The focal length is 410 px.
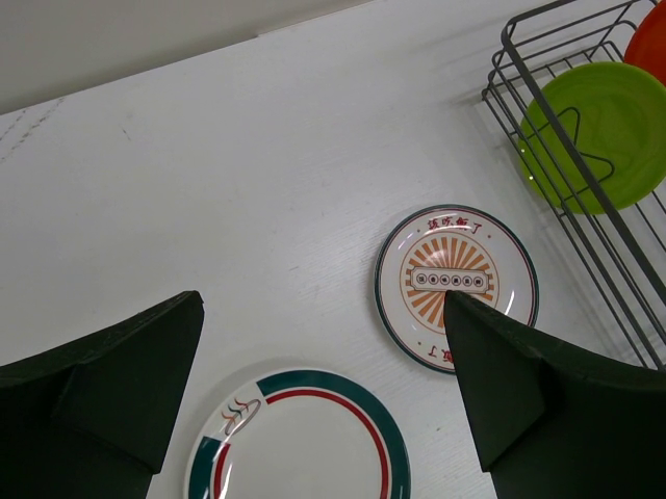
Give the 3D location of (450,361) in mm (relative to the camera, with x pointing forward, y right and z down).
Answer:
(408, 115, 106)

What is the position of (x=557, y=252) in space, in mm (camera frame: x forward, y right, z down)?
(463, 253, -4)

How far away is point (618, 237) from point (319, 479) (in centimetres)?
42.8

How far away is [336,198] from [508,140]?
22.6cm

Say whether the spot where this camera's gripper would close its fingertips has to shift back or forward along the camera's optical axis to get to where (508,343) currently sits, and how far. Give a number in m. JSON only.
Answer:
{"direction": "back", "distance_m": 0.055}

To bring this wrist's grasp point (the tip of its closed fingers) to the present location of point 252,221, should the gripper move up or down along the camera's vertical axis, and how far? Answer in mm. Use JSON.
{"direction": "up", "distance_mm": 51}

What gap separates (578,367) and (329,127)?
0.42m

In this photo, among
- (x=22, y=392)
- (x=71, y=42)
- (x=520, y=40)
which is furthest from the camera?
(x=520, y=40)

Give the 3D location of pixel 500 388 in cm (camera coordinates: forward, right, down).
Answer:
(10.0, 4.1, 3.3)

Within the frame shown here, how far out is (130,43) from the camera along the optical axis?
416mm

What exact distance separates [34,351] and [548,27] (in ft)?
2.32

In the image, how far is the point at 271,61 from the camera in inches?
18.64

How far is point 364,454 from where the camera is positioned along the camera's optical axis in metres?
0.39

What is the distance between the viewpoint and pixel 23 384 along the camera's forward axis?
0.223 feet

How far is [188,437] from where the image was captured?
372mm

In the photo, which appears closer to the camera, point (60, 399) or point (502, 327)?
point (60, 399)

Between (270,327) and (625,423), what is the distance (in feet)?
1.20

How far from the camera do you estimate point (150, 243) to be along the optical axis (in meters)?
0.41

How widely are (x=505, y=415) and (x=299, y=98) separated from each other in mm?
438

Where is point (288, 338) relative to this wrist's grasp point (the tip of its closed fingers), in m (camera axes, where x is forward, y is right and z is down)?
(0.254, -0.041, 0.066)

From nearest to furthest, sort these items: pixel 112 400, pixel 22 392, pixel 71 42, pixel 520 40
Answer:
pixel 22 392
pixel 112 400
pixel 71 42
pixel 520 40

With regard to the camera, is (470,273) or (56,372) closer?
(56,372)

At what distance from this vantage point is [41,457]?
0.231 feet

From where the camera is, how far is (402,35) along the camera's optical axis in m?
0.51

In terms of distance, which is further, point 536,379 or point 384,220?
point 384,220

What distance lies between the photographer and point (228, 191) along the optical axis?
0.43 metres

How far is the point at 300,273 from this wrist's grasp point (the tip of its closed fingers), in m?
0.27
